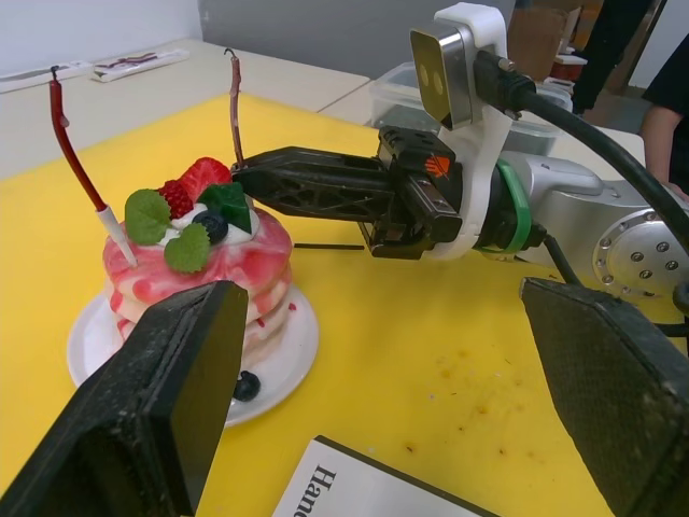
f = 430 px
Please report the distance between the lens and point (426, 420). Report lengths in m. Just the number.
0.201

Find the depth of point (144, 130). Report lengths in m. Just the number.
0.435

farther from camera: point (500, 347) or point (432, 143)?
point (500, 347)

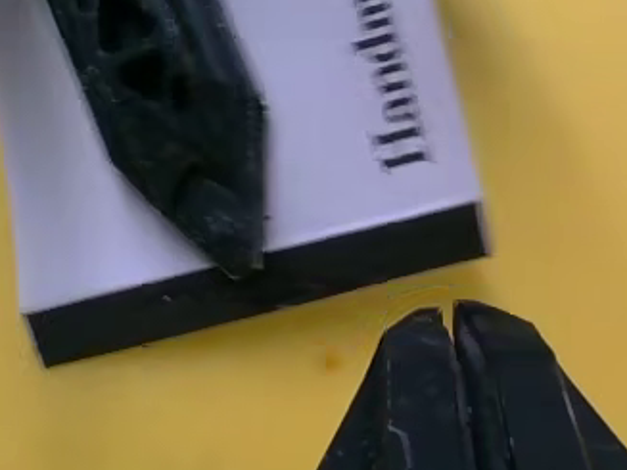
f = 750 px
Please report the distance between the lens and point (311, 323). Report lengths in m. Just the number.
0.143

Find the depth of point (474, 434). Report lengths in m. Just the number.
0.070

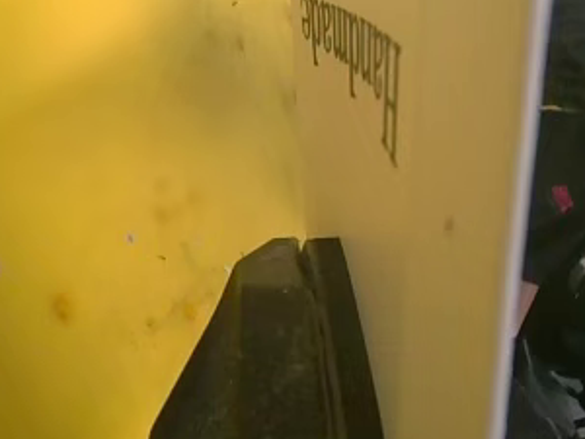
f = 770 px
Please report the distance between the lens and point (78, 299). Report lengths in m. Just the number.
0.154

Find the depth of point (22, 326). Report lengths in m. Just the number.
0.137

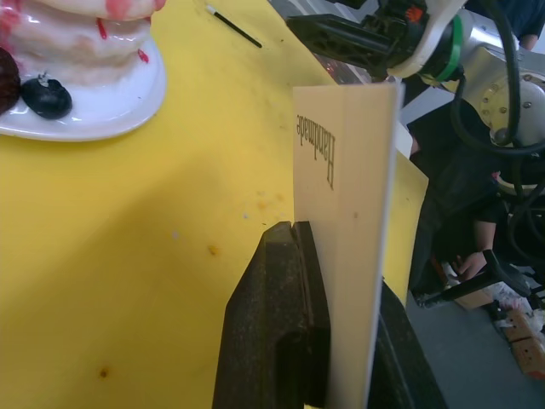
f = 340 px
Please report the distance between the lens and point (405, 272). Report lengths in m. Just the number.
0.252

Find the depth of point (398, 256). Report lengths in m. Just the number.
0.258

